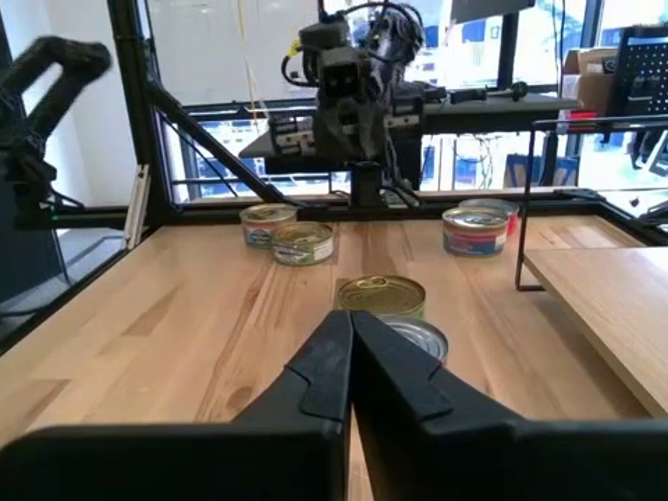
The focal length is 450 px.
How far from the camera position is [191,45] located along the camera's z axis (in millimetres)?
3627

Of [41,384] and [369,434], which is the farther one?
[41,384]

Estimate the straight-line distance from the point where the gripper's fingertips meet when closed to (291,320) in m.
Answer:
0.36

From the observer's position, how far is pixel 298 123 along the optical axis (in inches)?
21.19

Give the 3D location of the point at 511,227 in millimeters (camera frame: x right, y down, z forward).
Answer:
(260, -34, 676)

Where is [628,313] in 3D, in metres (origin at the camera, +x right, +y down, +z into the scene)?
(0.236, 0.051, 0.372)

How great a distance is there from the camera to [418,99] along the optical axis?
21.26 inches

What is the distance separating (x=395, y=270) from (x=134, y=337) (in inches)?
12.27

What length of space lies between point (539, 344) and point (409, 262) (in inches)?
8.29

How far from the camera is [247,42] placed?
3577 millimetres

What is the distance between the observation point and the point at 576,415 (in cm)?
32.9

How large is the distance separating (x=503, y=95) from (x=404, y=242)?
2.256 feet

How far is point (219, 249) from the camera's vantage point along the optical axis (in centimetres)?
66.4

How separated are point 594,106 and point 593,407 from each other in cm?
229.0

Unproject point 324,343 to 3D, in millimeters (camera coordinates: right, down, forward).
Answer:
(-2, 17, 85)

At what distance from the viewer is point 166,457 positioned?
35 mm

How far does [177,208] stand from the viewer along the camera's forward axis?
2.605 feet

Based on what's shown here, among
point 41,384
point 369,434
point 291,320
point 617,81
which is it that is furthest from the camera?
point 617,81

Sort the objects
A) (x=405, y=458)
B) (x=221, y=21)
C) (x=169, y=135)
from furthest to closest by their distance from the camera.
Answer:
(x=221, y=21)
(x=169, y=135)
(x=405, y=458)

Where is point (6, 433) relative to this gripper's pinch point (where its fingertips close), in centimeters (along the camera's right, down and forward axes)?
(-25.0, 11.8, 21.3)

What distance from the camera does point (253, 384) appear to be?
14.62 inches

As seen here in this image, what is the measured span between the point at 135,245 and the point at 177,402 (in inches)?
16.27

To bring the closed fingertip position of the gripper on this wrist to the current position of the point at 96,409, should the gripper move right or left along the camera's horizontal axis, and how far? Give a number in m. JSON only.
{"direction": "left", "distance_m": 0.193}

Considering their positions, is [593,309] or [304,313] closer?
[593,309]

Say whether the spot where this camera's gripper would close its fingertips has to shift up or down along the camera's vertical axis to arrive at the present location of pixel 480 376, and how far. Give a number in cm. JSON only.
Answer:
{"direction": "down", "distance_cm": 8.4}

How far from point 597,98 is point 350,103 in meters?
2.14

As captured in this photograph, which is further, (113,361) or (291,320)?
(291,320)
